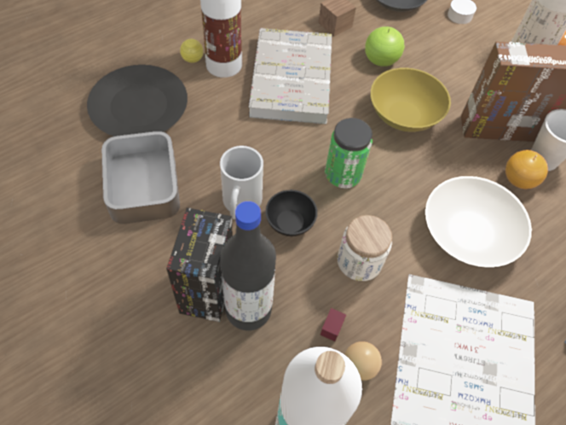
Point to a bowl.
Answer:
(291, 212)

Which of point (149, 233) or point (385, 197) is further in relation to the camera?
point (385, 197)

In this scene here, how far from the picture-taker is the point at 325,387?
58.1 cm

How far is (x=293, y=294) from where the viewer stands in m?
0.942

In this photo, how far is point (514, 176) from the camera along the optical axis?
104.4 centimetres

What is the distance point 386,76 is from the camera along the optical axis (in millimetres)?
1153

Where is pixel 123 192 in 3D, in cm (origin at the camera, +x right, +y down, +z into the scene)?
(-29.1, -3.6, 102.7)

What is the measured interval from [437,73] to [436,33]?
0.127 m

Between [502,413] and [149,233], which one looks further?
[149,233]

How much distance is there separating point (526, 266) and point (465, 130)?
298mm

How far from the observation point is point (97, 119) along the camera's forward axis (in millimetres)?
1098

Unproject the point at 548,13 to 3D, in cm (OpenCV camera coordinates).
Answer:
(52.1, -39.1, 112.2)

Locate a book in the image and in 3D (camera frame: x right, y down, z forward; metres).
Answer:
[291,76], at (0.018, -0.278, 1.161)

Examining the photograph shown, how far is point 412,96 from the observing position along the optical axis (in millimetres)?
1176

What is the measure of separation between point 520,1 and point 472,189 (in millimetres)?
609

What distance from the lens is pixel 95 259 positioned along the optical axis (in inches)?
37.70

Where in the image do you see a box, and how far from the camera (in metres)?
[199,264], 0.777 metres

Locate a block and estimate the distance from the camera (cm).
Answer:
(332, 324), 88.7 cm

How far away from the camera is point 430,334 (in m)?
0.917

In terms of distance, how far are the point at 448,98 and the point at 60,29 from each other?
84.8 centimetres
